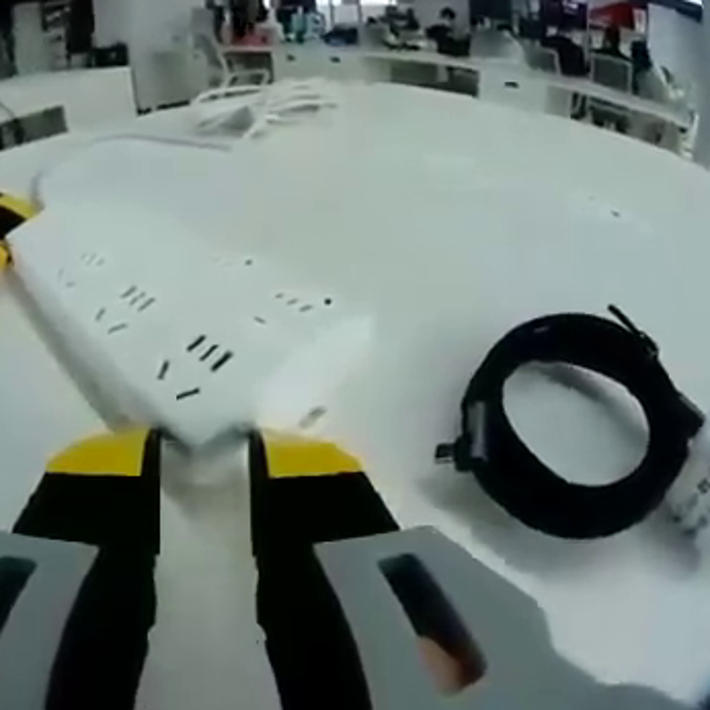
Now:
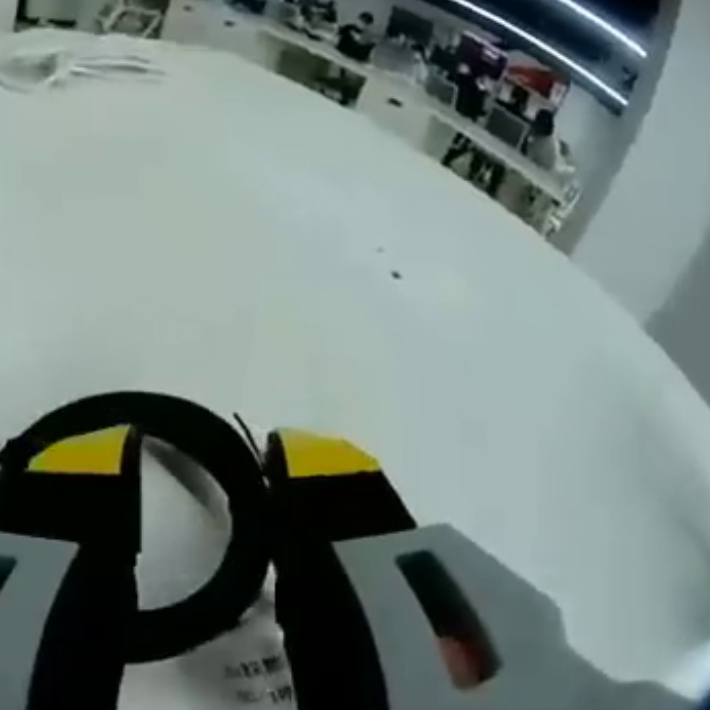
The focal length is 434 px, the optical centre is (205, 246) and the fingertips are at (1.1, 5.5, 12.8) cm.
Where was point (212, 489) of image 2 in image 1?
[613, 394]
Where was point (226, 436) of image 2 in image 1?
[620, 337]
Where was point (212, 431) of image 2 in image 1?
[609, 338]
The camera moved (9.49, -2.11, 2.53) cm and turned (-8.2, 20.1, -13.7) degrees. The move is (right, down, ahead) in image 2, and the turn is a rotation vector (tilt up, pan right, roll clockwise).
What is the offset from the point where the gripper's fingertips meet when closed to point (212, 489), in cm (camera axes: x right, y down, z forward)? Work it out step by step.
Same point in image 1: (613, 394)
Lens distortion: too large to triangulate
Depth by eye ≈ 14.9 cm
Right of the camera ≈ 0.3 cm
Down from the camera ≈ 9.4 cm
Offset = (right, down, depth) - fingertips = (0.3, 9.4, 14.9) - (1.1, 5.5, 12.8) = (-0.8, 3.9, 2.1) cm
Is that point where the fingertips would close? no
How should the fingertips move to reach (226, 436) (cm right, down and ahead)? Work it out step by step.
Same point in image 1: (620, 337)
Lens distortion: too large to triangulate
Depth by eye ≈ 14.4 cm
Right of the camera ≈ 0.8 cm
Down from the camera ≈ 6.8 cm
Offset = (right, down, depth) - fingertips = (0.8, 6.8, 14.4) - (1.1, 5.5, 12.8) = (-0.3, 1.3, 1.6) cm
Is that point where the fingertips would close? no
